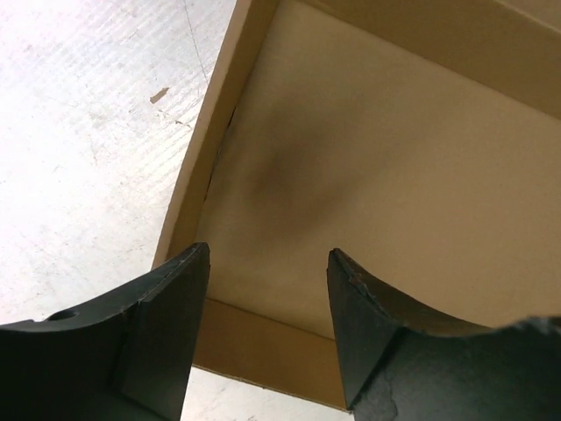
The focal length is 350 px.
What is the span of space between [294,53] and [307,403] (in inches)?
9.17

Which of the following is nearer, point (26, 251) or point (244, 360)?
point (244, 360)

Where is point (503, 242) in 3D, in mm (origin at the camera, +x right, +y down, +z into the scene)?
(141, 18, 214)

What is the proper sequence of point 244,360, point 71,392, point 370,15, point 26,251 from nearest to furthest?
1. point 71,392
2. point 370,15
3. point 244,360
4. point 26,251

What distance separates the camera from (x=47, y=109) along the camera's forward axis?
0.187m

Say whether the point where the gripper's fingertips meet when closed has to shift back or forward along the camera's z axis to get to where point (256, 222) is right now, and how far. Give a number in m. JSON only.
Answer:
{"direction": "forward", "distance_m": 0.059}

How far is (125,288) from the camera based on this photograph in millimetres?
95

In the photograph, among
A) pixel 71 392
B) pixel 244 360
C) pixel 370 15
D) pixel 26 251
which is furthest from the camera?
pixel 26 251

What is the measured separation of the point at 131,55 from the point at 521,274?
0.268 meters

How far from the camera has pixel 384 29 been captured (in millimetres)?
168

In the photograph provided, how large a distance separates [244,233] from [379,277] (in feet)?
0.295

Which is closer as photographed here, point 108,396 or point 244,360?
point 108,396

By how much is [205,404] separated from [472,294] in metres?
0.202

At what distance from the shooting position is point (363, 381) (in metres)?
0.083

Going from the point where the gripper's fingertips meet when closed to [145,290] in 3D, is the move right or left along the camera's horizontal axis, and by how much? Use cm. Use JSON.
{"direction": "left", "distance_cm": 3.1}

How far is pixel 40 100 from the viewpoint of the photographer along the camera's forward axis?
18.6 centimetres

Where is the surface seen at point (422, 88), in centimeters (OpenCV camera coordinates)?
(7.8, -6.9, 18.6)

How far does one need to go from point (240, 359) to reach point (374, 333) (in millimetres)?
131

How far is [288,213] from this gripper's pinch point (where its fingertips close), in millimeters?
61

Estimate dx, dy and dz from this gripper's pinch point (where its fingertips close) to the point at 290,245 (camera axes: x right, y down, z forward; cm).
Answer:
(1.2, 0.2, 6.3)

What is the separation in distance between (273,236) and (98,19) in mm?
149

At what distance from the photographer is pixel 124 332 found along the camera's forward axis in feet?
0.232

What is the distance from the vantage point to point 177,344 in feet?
0.349

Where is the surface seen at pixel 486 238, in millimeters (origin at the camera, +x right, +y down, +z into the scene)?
(129, 15, 213)

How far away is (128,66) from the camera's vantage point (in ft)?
0.595

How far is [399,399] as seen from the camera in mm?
64
